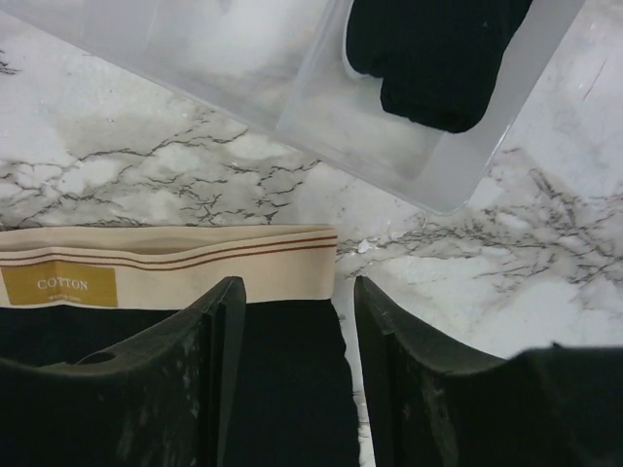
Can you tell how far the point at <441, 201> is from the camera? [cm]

Depth: 20 cm.

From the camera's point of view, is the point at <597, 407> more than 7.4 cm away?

no

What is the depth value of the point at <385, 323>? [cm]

The camera is 9 cm from the point at <385, 323>.

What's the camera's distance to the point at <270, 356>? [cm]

Roughly 22 cm from the viewpoint.

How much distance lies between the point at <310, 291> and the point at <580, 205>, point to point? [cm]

Best guess: 15 cm.

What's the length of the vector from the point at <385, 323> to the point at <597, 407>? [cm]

I get 6 cm.

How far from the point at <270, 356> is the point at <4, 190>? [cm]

They're about 16 cm apart.

